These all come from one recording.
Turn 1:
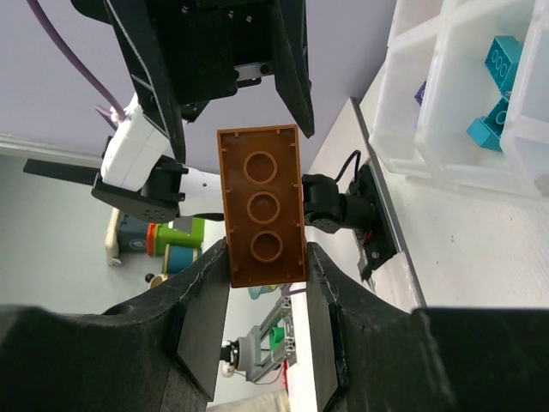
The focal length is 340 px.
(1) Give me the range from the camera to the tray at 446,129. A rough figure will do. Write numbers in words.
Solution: thirty-nine centimetres
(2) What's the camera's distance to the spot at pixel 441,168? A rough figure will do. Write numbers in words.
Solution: forty centimetres
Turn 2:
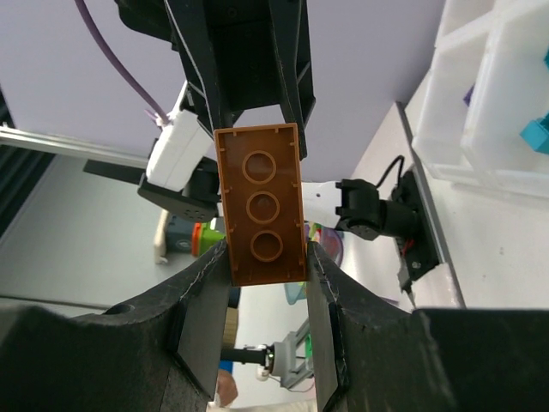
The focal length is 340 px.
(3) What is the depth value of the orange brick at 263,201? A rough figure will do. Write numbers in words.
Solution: thirteen centimetres
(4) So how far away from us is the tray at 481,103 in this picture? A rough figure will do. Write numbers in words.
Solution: thirty-six centimetres
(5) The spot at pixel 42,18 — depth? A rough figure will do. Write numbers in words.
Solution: sixty-two centimetres
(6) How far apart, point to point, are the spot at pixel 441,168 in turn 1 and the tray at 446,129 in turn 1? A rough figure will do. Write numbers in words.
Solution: five centimetres
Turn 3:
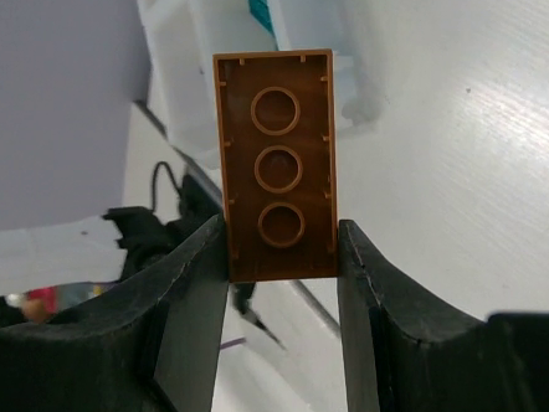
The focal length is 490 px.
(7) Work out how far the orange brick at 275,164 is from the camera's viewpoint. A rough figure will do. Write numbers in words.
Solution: twelve centimetres
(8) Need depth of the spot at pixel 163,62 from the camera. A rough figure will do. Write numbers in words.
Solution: fifty-six centimetres
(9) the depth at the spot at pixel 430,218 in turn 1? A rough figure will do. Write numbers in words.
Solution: forty-seven centimetres
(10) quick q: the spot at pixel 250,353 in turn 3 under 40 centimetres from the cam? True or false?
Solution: false
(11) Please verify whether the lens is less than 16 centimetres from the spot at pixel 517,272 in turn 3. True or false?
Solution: false
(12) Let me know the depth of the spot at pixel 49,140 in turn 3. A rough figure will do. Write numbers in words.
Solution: seventy-eight centimetres
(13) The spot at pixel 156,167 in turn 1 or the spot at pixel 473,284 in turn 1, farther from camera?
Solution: the spot at pixel 156,167 in turn 1
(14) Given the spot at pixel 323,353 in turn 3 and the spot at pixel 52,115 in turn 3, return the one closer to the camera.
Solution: the spot at pixel 323,353 in turn 3
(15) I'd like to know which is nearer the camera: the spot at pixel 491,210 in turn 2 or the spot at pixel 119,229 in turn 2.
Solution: the spot at pixel 491,210 in turn 2
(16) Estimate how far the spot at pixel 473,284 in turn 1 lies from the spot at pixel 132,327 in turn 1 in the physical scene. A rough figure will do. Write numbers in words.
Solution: forty-three centimetres
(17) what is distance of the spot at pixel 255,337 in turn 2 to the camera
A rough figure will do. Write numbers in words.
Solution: one hundred ninety-eight centimetres
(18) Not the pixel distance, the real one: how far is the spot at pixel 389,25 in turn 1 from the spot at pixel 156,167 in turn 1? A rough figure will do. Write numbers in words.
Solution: fifty-one centimetres
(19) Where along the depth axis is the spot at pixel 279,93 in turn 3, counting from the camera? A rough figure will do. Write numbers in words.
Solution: twelve centimetres
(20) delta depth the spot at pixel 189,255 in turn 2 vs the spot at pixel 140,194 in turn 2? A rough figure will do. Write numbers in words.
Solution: two hundred twenty-eight centimetres
